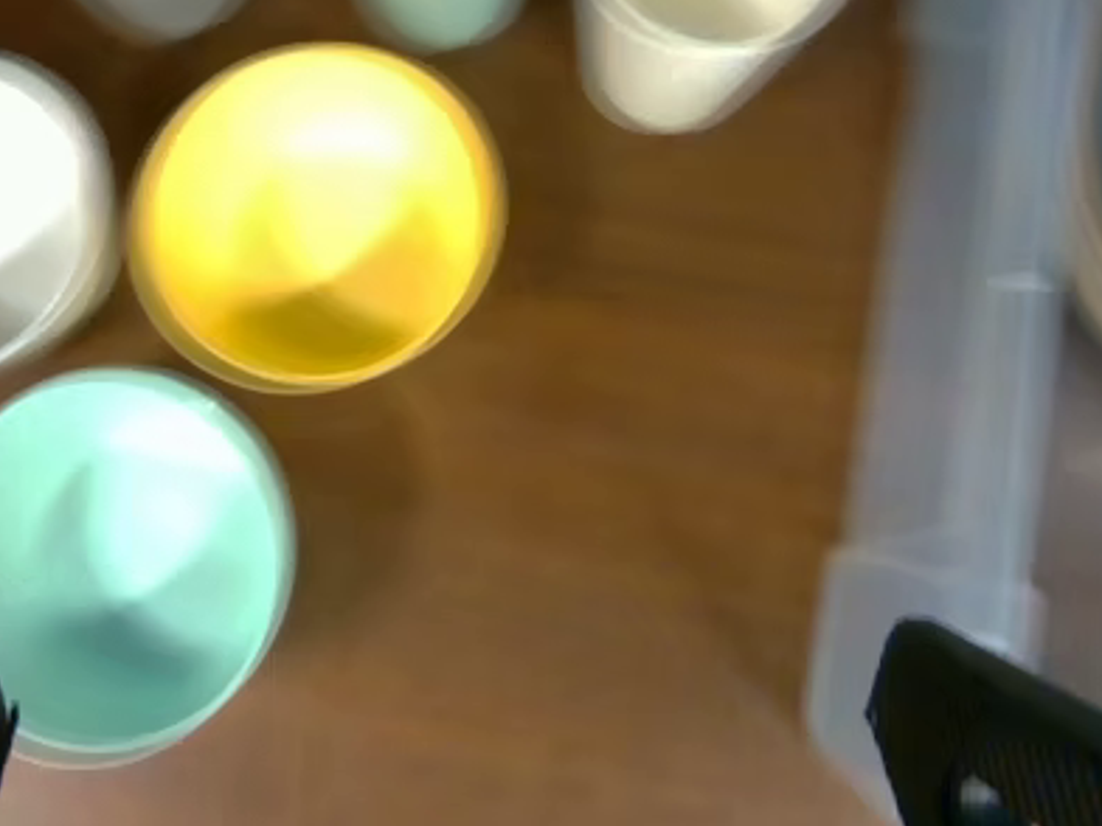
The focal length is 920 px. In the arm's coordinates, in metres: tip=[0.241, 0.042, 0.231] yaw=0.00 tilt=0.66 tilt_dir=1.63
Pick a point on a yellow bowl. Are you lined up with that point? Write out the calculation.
Yellow bowl: pixel (319, 189)
Where the gripper would land if it went straight down: (477, 577)
Gap right in the image ≈ -0.062 m
Gap up in the image ≈ 0.146 m
Image right, in the arm's axes = (cos(yaw), sin(yaw)) = (cos(0.00), sin(0.00)) = (1.000, 0.000)
Image up, in the arm's axes = (-sin(yaw), cos(yaw)) = (0.000, 1.000)
Move = gap right × image right + gap up × image up = -0.062 × (1.000, 0.000) + 0.146 × (0.000, 1.000) = (-0.062, 0.146) m
Target = tip + move = (0.241, 0.042) + (-0.062, 0.146) = (0.179, 0.188) m
Length of the move = √((-0.062)² + 0.146²) = 0.159 m
Lined up (within 0.02 m)? 0.159 ≥ 0.02, so no
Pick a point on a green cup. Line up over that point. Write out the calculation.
Green cup: pixel (105, 549)
Where the gripper would land if it went straight down: (477, 577)
Gap right in the image ≈ -0.136 m
Gap up in the image ≈ 0.009 m
Image right, in the arm's axes = (cos(yaw), sin(yaw)) = (cos(0.00), sin(0.00)) = (1.000, 0.000)
Image up, in the arm's axes = (-sin(yaw), cos(yaw)) = (0.000, 1.000)
Move = gap right × image right + gap up × image up = -0.136 × (1.000, 0.000) + 0.009 × (0.000, 1.000) = (-0.136, 0.009) m
Target = tip + move = (0.241, 0.042) + (-0.136, 0.009) = (0.105, 0.051) m
Length of the move = √((-0.136)² + 0.009²) = 0.136 m
Lined up to begin with (within 0.02 m)? 0.136 ≥ 0.02, so no
